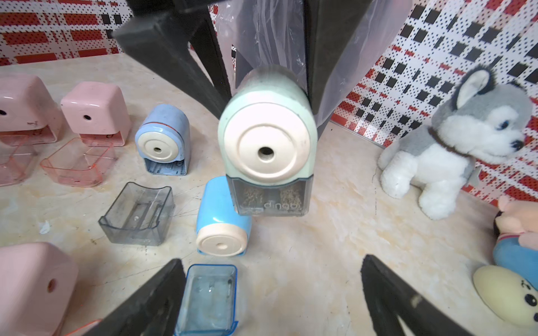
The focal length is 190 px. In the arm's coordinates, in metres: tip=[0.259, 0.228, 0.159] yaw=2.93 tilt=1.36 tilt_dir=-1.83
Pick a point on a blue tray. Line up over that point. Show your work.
Blue tray: pixel (208, 299)
Where the gripper would land: below the picture
Error right in the picture ≈ -0.038 m
Error up in the picture ≈ 0.030 m
Picture right, in the arm's axes = (cos(yaw), sin(yaw)) = (cos(2.93), sin(2.93)) = (-0.978, 0.210)
Picture up, in the arm's axes = (-sin(yaw), cos(yaw)) = (-0.210, -0.978)
Move = error right * picture right + error up * picture up = -0.038 * (-0.978, 0.210) + 0.030 * (-0.210, -0.978) = (0.031, -0.037) m
New position = tip + move = (0.259, 0.228) + (0.031, -0.037) = (0.290, 0.191) m
Length of the move = sqrt(0.031^2 + (-0.037)^2) = 0.048 m
Already lined up (within 0.02 m)? 0.048 >= 0.02, so no
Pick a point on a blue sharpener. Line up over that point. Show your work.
Blue sharpener: pixel (223, 224)
Where the gripper would land: below the picture
Error right in the picture ≈ -0.034 m
Error up in the picture ≈ 0.062 m
Picture right, in the arm's axes = (cos(yaw), sin(yaw)) = (cos(2.93), sin(2.93)) = (-0.978, 0.210)
Picture up, in the arm's axes = (-sin(yaw), cos(yaw)) = (-0.210, -0.978)
Move = error right * picture right + error up * picture up = -0.034 * (-0.978, 0.210) + 0.062 * (-0.210, -0.978) = (0.020, -0.068) m
New position = tip + move = (0.259, 0.228) + (0.020, -0.068) = (0.279, 0.160) m
Length of the move = sqrt(0.020^2 + (-0.068)^2) = 0.071 m
Already lined up (within 0.02 m)? 0.071 >= 0.02, so no
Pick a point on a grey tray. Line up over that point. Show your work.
Grey tray: pixel (139, 213)
Where the gripper would land: below the picture
Error right in the picture ≈ -0.149 m
Error up in the picture ≈ 0.111 m
Picture right, in the arm's axes = (cos(yaw), sin(yaw)) = (cos(2.93), sin(2.93)) = (-0.978, 0.210)
Picture up, in the arm's axes = (-sin(yaw), cos(yaw)) = (-0.210, -0.978)
Move = error right * picture right + error up * picture up = -0.149 * (-0.978, 0.210) + 0.111 * (-0.210, -0.978) = (0.122, -0.140) m
New position = tip + move = (0.259, 0.228) + (0.122, -0.140) = (0.381, 0.088) m
Length of the move = sqrt(0.122^2 + (-0.140)^2) = 0.186 m
Already lined up (within 0.02 m)? 0.186 >= 0.02, so no
